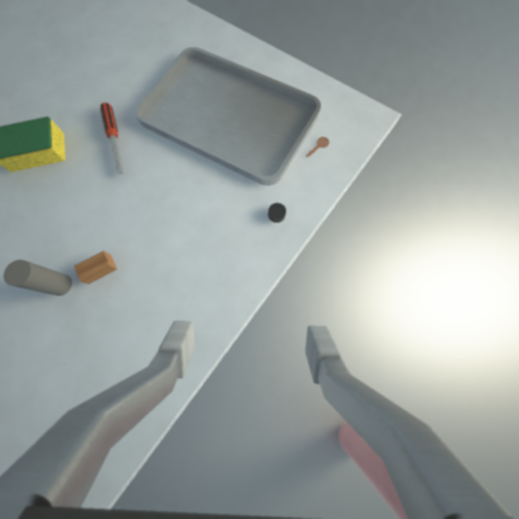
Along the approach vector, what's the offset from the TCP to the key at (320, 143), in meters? 0.383 m
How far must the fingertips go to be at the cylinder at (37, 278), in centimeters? 33.7 cm
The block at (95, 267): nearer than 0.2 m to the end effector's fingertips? No
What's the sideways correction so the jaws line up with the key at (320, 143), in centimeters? Right: 10.9 cm
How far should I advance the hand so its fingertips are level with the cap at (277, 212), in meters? 0.303 m
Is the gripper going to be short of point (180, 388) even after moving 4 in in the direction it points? Yes
